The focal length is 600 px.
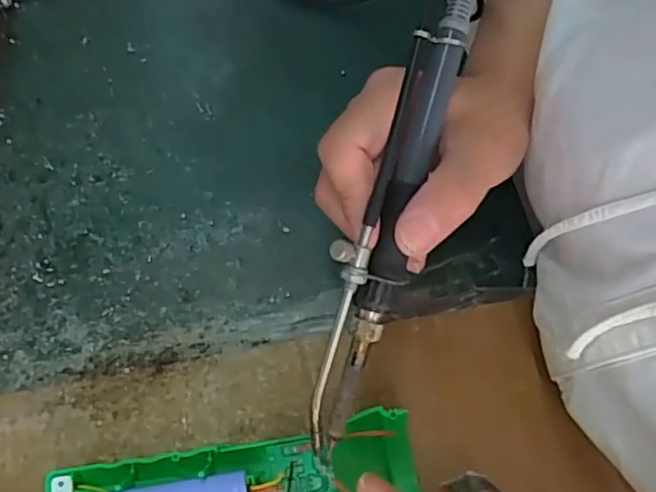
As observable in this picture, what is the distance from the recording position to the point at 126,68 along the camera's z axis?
349mm

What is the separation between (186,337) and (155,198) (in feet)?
0.262

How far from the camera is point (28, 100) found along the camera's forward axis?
33.5 centimetres

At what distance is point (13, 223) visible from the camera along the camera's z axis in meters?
0.314

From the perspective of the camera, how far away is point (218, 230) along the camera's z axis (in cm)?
32.7

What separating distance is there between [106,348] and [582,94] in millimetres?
247

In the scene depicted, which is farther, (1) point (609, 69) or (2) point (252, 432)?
(2) point (252, 432)

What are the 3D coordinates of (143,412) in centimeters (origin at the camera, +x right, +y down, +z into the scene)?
(-8.9, 7.9, 28.8)

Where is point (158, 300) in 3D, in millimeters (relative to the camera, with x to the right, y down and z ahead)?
(-89, 28, 312)

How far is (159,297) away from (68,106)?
0.415ft

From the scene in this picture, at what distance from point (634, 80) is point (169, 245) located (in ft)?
0.750

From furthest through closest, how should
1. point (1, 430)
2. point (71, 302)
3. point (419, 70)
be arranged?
point (71, 302), point (1, 430), point (419, 70)

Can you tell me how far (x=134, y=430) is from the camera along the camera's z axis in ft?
0.934

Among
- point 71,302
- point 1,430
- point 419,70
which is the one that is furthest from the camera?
point 71,302

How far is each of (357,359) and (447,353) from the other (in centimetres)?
8.2

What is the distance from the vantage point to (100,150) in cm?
33.1

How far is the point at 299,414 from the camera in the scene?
0.964 feet

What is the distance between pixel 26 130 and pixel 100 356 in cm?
13.8

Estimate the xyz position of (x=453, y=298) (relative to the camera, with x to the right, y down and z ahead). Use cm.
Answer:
(6.5, 2.7, 32.3)

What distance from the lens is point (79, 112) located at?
33.4 cm

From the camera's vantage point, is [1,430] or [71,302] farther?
[71,302]

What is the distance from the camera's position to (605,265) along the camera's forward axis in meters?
0.244

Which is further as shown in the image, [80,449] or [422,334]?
[422,334]
